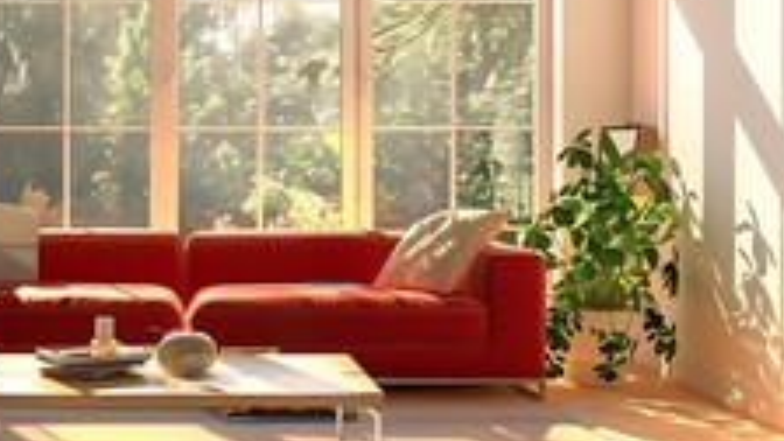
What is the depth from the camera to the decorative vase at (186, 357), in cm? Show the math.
Opposite edges: (155, 354), (218, 354)
Actual span across the line of sight ≈ 18.5 cm
Span in pixels = 218 - 155 = 63 px
Focal length ≈ 1780 px
Depth = focal length * actual span / span in pixels = 1780 * 18.5 / 63 = 522.7 cm
